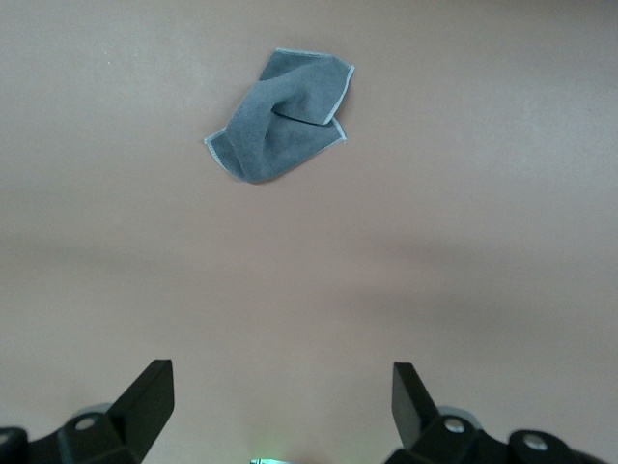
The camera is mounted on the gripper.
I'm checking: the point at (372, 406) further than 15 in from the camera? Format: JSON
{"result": true}
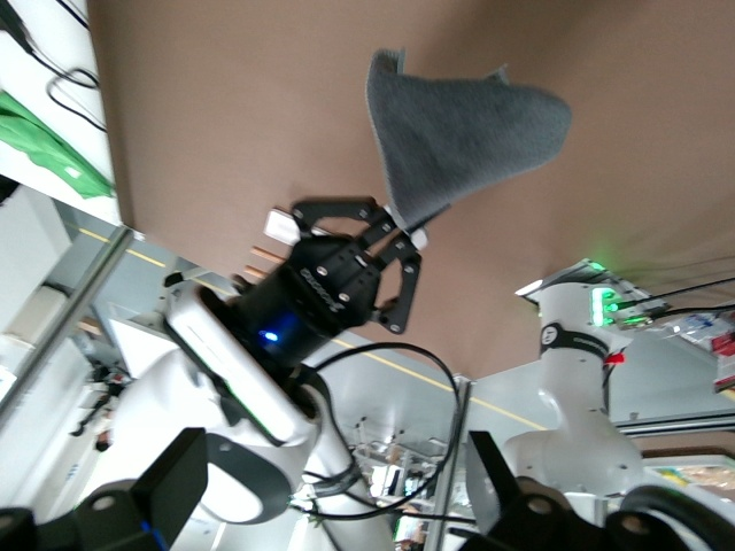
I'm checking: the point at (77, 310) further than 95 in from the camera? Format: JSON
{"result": false}
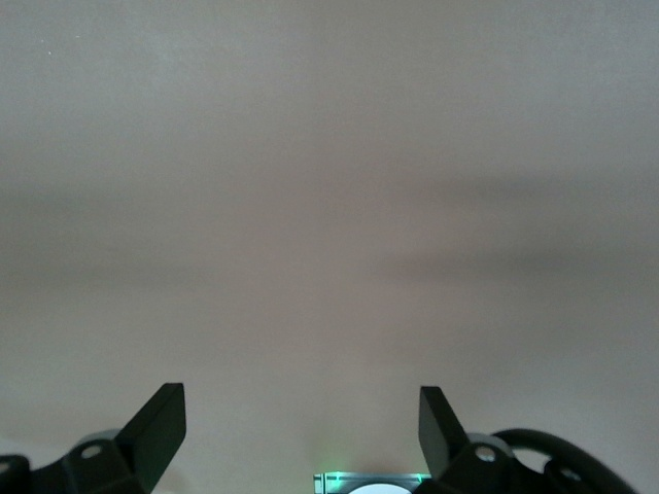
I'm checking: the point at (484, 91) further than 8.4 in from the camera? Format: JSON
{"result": true}
